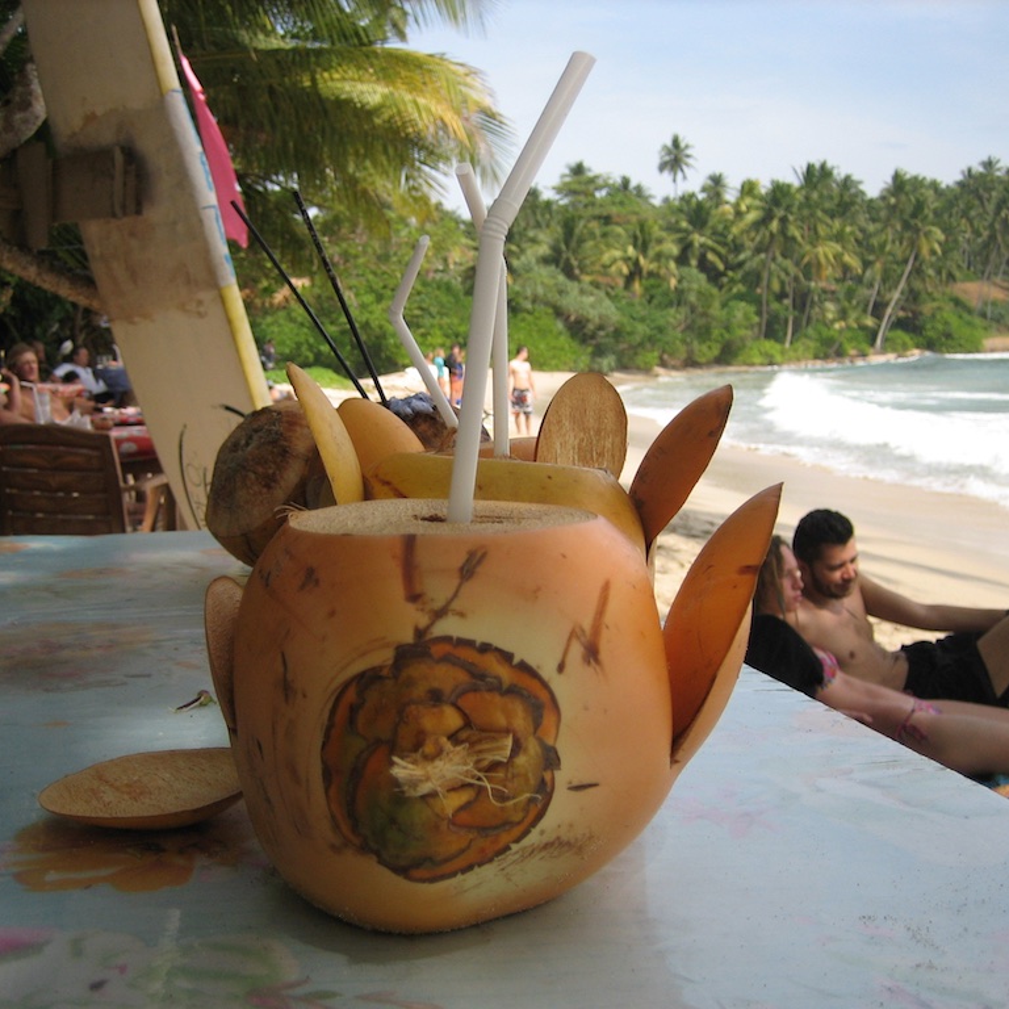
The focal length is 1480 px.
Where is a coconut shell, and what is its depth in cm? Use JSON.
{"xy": [260, 478], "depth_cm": 74.2}
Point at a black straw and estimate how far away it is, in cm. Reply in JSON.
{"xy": [340, 294], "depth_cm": 76.4}
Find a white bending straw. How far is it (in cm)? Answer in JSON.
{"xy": [494, 267], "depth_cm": 51.1}
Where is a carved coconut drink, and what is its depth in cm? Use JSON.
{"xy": [455, 706], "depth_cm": 48.9}
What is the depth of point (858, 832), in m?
0.610
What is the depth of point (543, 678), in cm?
50.2
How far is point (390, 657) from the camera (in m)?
0.494
